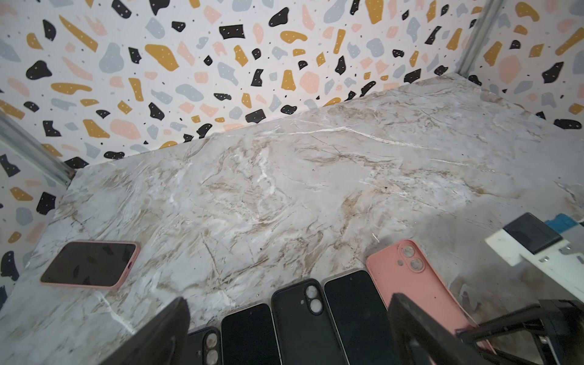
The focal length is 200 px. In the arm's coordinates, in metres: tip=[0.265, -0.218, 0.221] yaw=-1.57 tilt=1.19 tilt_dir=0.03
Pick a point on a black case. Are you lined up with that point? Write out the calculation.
Black case: at (300, 315)
Going straight down, the gripper lands at: (297, 357)
Gap right in the image ~ 0.006 m
Gap up in the image ~ 0.042 m
Image right, in the arm's axes = (cos(yaw), sin(yaw)) = (cos(-1.57), sin(-1.57)) = (0.001, -1.000)
Image up, in the arm's axes = (-sin(yaw), cos(yaw)) = (1.000, 0.001)
Move = gap right * image right + gap up * image up = 0.006 * (0.001, -1.000) + 0.042 * (1.000, 0.001) = (0.042, -0.006) m
Target = tip + move = (0.265, -0.218) + (0.042, -0.006) = (0.307, -0.224) m
Distance to move = sqrt(0.042**2 + (-0.006)**2) = 0.042 m
Lined up (within 0.02 m)? 0.042 >= 0.02, so no
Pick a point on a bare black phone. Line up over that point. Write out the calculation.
Bare black phone: at (350, 309)
Going straight down, the gripper lands at: (297, 357)
Gap right in the image ~ 0.074 m
Gap up in the image ~ 0.046 m
Image right, in the arm's axes = (cos(yaw), sin(yaw)) = (cos(-1.57), sin(-1.57)) = (0.001, -1.000)
Image up, in the arm's axes = (-sin(yaw), cos(yaw)) = (1.000, 0.001)
Move = gap right * image right + gap up * image up = 0.074 * (0.001, -1.000) + 0.046 * (1.000, 0.001) = (0.046, -0.074) m
Target = tip + move = (0.265, -0.218) + (0.046, -0.074) = (0.311, -0.292) m
Distance to move = sqrt(0.046**2 + (-0.074)**2) = 0.087 m
Lined up before moving (within 0.02 m)? 0.087 >= 0.02, so no
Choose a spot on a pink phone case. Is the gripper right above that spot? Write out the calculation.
Pink phone case: at (90, 265)
Going straight down, the gripper lands at: (297, 357)
Gap right in the image ~ -0.355 m
Gap up in the image ~ 0.126 m
Image right, in the arm's axes = (cos(yaw), sin(yaw)) = (cos(-1.57), sin(-1.57)) = (0.001, -1.000)
Image up, in the arm's axes = (-sin(yaw), cos(yaw)) = (1.000, 0.001)
Move = gap right * image right + gap up * image up = -0.355 * (0.001, -1.000) + 0.126 * (1.000, 0.001) = (0.126, 0.355) m
Target = tip + move = (0.265, -0.218) + (0.126, 0.355) = (0.391, 0.137) m
Distance to move = sqrt(0.126**2 + 0.355**2) = 0.377 m
Lined up (within 0.02 m)? 0.377 >= 0.02, so no
